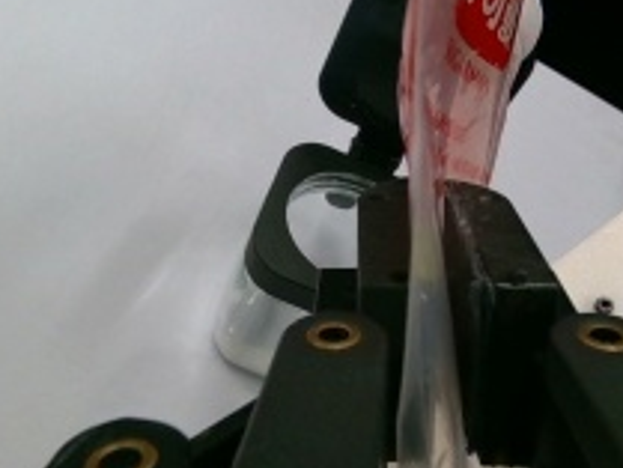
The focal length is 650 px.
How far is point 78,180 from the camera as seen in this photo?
0.330 metres

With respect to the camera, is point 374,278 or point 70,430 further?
point 70,430

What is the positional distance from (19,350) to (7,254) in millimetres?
46

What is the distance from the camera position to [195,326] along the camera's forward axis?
0.998ft

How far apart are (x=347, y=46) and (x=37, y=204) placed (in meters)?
0.167

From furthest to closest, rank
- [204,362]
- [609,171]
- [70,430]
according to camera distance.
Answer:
[609,171], [204,362], [70,430]

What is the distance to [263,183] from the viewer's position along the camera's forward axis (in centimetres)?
36.6

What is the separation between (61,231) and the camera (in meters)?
0.311

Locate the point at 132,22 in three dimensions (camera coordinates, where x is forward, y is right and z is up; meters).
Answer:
(0.406, -0.109, 0.130)

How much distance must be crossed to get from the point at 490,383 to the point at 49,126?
316 mm

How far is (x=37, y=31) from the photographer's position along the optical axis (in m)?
0.378

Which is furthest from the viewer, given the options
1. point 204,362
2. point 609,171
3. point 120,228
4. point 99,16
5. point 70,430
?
point 609,171

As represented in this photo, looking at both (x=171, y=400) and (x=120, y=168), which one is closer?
(x=171, y=400)

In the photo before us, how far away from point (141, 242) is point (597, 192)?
0.322m

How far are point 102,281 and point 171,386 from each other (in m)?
0.059

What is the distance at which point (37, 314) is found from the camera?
0.285 meters

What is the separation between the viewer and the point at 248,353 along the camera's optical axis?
29.1cm

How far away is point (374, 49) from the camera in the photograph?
0.819 ft

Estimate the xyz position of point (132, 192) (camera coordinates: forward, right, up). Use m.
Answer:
(0.336, -0.090, 0.021)

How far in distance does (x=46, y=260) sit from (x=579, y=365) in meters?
0.276

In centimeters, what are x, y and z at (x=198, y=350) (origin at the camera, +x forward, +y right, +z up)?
(29.8, -5.0, -5.2)

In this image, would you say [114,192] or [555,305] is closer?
[555,305]

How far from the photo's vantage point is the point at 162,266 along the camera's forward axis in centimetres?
31.7
